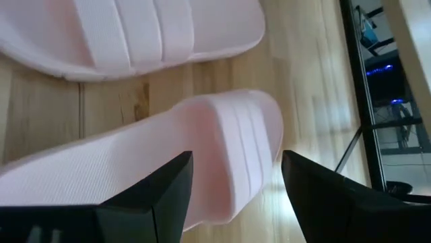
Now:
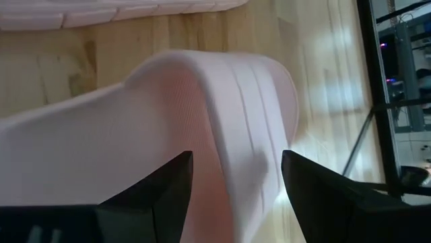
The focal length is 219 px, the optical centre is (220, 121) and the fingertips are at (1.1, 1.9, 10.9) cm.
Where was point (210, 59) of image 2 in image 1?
[218, 99]
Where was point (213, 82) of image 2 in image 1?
[222, 112]
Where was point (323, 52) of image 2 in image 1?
[311, 81]
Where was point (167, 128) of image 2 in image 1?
[191, 139]
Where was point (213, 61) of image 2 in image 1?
[220, 100]
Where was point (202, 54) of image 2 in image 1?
[214, 96]
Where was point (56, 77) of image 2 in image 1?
[127, 106]
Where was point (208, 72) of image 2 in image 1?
[217, 107]
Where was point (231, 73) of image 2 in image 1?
[231, 108]
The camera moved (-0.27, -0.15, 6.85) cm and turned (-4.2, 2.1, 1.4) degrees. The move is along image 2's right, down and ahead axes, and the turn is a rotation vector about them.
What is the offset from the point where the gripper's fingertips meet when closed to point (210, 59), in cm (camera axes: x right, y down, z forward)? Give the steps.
Match in image 1: (218, 99)
Lens distortion: small
Without the rotation = (218, 99) rotated by (4.2, -2.1, -1.4) degrees = (209, 83)
Disparity in y = 83 - 59 = 24 px
Pixels from centre = 83 - 121 = -38 px
Depth = (focal length * move down - pixels from centre * move ahead) / disparity = (219 * (-0.15) - (-38) * 6.85) / 24 = (-32.85 - (-260.3)) / 24 = 227.45 / 24 = 9.5 cm
Right of the camera = (x - centre x) * depth / focal length = (210 - 220) * 9.5 / 219 = -0.4 cm
Down from the camera = (y - centre y) * depth / focal length = (59 - 121) * 9.5 / 219 = -2.7 cm
From the fingertips = (right, down, depth) - fingertips = (-0.4, -2.7, 9.5) - (1.1, 1.9, 10.9) = (-1.5, -4.6, -1.4) cm
Between the fingers? no
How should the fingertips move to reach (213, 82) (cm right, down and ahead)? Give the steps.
Match in image 1: (222, 112)
Lens distortion: small
Without the rotation = (222, 112) rotated by (4.2, -2.1, -1.4) degrees = (214, 96)
Disparity in y = 96 - 82 = 14 px
Pixels from centre = 96 - 121 = -25 px
Depth = (focal length * move down - pixels from centre * move ahead) / disparity = (219 * (-0.15) - (-25) * 6.85) / 14 = (-32.85 - (-171.25)) / 14 = 138.4 / 14 = 9.9 cm
Right of the camera = (x - centre x) * depth / focal length = (213 - 220) * 9.9 / 219 = -0.3 cm
Down from the camera = (y - centre y) * depth / focal length = (82 - 121) * 9.9 / 219 = -1.8 cm
From the fingertips = (right, down, depth) - fingertips = (-0.3, -1.8, 9.9) - (1.1, 1.9, 10.9) = (-1.4, -3.7, -1.0) cm
Between the fingers? no
